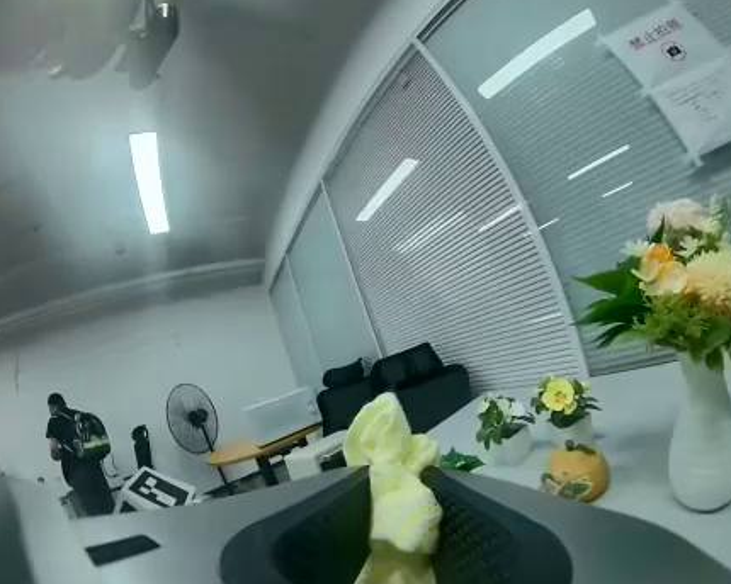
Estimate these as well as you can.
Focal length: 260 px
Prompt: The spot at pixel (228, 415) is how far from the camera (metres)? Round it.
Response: about 2.90 m

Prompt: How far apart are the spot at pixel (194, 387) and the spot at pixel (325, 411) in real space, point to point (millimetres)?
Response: about 2122 mm

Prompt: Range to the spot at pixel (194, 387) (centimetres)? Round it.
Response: about 270 cm

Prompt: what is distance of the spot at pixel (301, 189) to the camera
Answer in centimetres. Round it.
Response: about 229 cm

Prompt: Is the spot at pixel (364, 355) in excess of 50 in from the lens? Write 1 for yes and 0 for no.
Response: 1

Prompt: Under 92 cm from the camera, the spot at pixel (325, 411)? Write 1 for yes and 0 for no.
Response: 0

